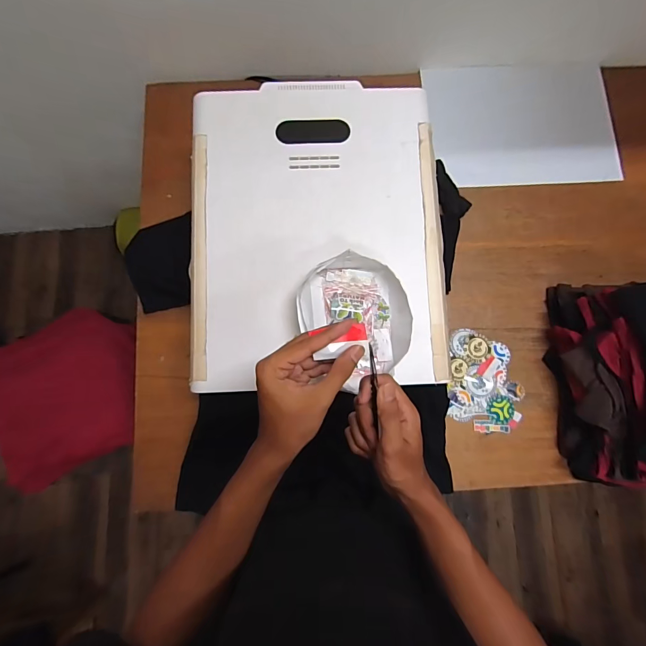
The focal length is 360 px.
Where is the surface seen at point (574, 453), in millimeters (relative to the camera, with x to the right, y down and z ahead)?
(460, 238, 666)

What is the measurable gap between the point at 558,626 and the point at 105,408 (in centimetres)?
176.8

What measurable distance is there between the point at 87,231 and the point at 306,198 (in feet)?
4.734

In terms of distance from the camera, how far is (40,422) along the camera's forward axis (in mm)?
931

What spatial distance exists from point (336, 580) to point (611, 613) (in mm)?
1558

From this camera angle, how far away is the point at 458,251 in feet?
2.489

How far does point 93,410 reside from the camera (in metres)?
0.994

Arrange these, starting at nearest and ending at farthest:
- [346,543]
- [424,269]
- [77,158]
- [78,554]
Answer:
[346,543], [424,269], [78,554], [77,158]

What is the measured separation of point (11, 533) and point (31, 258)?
1.087 metres

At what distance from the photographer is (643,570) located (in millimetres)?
1395

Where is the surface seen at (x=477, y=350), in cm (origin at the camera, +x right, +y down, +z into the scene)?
(30.8, 5.5, 72.4)

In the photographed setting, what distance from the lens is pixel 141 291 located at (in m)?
0.719

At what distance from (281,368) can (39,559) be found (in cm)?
159.5

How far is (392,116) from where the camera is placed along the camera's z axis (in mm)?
611

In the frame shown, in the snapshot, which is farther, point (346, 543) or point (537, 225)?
point (537, 225)

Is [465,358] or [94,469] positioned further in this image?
[94,469]

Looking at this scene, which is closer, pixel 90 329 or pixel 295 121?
pixel 295 121

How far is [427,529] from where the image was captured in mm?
379

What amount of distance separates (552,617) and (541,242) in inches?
57.57

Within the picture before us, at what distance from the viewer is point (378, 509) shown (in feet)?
1.703

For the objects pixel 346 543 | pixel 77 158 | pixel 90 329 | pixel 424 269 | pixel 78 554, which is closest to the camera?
pixel 346 543

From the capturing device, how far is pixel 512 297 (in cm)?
74.5

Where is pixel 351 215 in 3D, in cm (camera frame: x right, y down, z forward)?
(4.7, -17.5, 59.3)
